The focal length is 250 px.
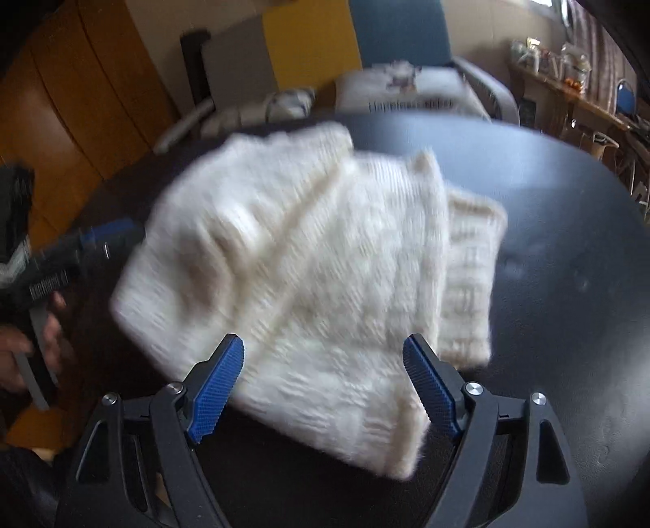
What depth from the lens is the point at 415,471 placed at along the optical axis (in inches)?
4.20

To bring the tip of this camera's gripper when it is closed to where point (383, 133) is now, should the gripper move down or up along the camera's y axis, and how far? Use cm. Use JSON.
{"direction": "up", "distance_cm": 23.3}

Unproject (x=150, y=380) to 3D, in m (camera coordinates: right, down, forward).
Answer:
(-0.166, 0.107, 0.184)

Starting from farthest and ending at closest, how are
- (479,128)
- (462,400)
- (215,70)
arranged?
1. (215,70)
2. (479,128)
3. (462,400)

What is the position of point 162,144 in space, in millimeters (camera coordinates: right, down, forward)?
(-628, -501, 752)

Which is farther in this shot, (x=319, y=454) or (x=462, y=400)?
(x=319, y=454)

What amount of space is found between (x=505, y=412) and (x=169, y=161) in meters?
0.722

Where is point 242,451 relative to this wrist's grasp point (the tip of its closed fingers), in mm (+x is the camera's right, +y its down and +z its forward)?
(-56, 91, 7)

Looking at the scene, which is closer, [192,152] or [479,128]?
[479,128]

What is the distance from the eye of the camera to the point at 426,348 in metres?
0.095

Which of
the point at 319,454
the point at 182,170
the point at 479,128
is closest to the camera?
the point at 319,454

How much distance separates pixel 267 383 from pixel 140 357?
175 millimetres

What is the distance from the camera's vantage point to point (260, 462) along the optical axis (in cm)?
12.9

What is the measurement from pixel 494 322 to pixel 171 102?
1952 millimetres

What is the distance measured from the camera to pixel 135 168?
643 millimetres

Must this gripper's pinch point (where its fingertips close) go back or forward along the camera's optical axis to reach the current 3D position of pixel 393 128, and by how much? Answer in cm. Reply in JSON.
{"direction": "forward", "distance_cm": 18.6}

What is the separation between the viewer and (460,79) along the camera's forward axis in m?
0.563

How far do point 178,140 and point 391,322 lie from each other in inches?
41.91

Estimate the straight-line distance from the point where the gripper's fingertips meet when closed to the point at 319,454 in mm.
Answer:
80

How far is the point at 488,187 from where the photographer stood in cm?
21.3

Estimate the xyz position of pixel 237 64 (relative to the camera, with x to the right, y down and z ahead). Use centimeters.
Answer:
(-38.2, -94.6, 80.9)

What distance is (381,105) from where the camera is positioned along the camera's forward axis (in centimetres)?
65.3

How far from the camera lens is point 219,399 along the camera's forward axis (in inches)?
3.17

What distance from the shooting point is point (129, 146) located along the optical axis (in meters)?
1.001

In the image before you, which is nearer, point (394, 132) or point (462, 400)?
point (462, 400)

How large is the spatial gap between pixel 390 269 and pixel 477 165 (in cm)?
20.5

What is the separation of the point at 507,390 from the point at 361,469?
4.21 inches
